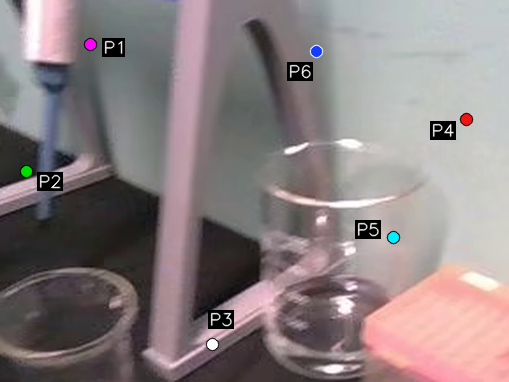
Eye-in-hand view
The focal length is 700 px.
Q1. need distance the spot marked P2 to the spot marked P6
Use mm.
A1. Roughly 367mm.

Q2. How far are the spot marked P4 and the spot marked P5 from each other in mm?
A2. Roughly 84mm.

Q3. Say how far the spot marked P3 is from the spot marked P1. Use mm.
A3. Roughly 348mm.

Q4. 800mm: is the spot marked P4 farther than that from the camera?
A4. Nope.

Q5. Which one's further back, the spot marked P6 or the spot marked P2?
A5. The spot marked P2.

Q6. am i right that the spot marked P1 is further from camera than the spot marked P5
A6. Yep.

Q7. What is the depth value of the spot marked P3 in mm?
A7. Roughly 416mm.

